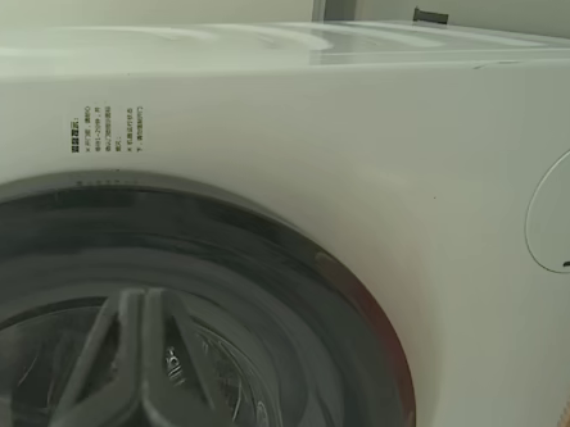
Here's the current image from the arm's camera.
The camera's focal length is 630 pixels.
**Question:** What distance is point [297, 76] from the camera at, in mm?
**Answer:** Looks like 435 millimeters.

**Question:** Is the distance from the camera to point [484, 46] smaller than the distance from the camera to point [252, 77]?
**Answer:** nope

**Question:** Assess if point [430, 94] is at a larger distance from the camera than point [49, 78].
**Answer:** yep

